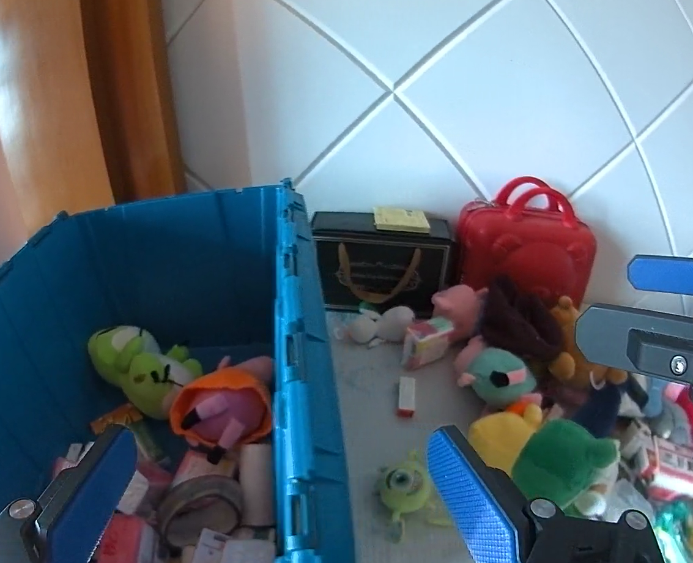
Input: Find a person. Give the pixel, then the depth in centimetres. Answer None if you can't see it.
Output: None
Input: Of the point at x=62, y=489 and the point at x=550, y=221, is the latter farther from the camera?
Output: Yes.
